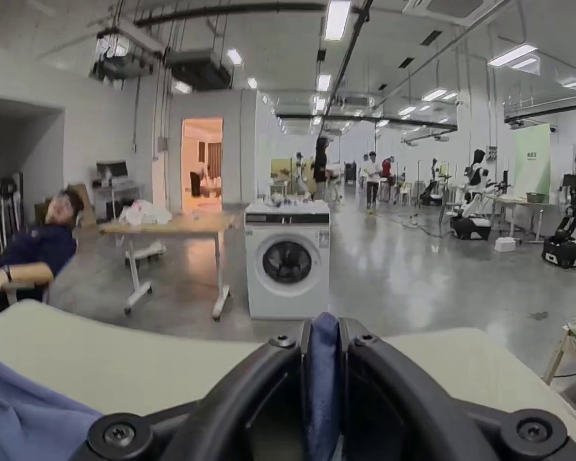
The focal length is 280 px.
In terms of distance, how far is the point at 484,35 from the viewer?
15.245ft

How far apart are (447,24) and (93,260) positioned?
9086mm

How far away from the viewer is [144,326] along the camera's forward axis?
186.1 centimetres

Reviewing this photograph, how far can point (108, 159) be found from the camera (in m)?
5.416

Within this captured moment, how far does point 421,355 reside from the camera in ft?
2.476

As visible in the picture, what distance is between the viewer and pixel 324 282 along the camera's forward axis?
6.448 feet

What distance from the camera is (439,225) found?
5026 mm

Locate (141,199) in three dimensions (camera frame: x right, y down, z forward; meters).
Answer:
(-3.632, -0.678, 6.223)

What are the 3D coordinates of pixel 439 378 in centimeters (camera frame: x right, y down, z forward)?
(41.2, 44.2, 64.2)

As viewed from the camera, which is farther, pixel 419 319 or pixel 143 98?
pixel 143 98

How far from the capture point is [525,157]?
3.680m

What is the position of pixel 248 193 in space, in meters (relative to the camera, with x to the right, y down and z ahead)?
(-0.997, -0.904, 6.824)

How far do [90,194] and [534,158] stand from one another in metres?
8.774

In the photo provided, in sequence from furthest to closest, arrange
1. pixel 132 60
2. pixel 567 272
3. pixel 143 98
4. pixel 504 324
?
1. pixel 143 98
2. pixel 132 60
3. pixel 567 272
4. pixel 504 324

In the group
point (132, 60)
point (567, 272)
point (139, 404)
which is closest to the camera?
point (139, 404)

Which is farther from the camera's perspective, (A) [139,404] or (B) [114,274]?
(B) [114,274]

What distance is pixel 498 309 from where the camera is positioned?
185.8 centimetres

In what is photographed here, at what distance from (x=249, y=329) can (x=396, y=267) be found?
193.9cm

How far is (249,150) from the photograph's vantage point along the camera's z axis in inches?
260.31

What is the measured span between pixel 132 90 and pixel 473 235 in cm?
812.7

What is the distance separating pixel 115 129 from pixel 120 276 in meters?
4.493

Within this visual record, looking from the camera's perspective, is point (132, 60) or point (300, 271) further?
point (132, 60)

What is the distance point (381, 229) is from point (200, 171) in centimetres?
487.1
